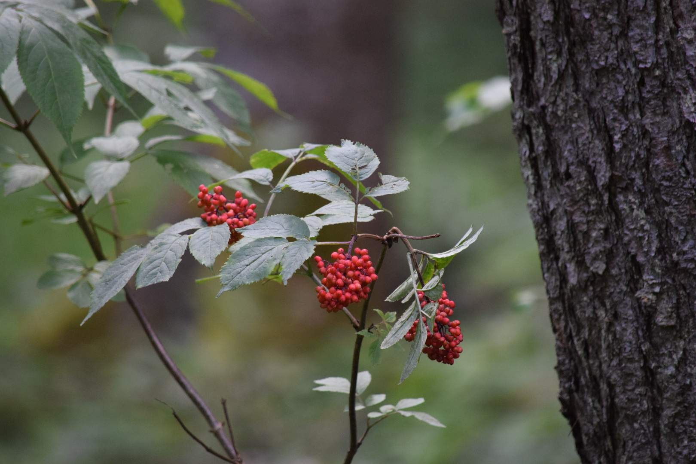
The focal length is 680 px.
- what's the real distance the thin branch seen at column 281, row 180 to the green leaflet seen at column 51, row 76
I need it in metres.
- Close to 0.168 metres.
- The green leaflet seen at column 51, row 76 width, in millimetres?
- roughly 38 millimetres
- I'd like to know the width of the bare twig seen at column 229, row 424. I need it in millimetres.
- I'd estimate 3 millimetres.
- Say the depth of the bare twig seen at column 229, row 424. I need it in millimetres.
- Depth: 509 millimetres.
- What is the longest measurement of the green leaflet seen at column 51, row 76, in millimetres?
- 87 millimetres.
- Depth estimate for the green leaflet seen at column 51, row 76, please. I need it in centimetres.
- 45.3 centimetres from the camera.
